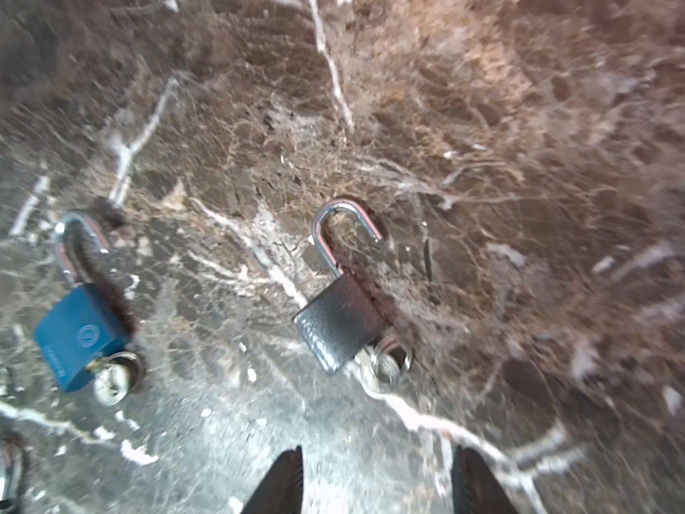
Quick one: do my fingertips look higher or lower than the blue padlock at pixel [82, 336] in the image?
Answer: In the image, the fingertips appear lower than the blue padlock at pixel [82, 336].
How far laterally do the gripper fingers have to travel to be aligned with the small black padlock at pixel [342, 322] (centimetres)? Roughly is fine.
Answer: 1 centimetre left.
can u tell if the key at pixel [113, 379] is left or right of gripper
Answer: Left.
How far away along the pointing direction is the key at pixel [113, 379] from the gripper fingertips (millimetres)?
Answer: 76 millimetres.
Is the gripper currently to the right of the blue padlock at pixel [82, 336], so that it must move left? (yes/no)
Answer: Yes.
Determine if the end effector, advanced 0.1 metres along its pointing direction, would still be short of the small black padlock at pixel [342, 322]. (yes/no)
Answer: No.
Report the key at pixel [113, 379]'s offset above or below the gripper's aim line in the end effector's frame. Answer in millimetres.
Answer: You'd move 43 millimetres down.
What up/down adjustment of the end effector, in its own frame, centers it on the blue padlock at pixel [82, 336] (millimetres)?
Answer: The gripper should go 24 millimetres down.
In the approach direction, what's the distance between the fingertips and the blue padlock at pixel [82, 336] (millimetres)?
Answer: 84 millimetres.
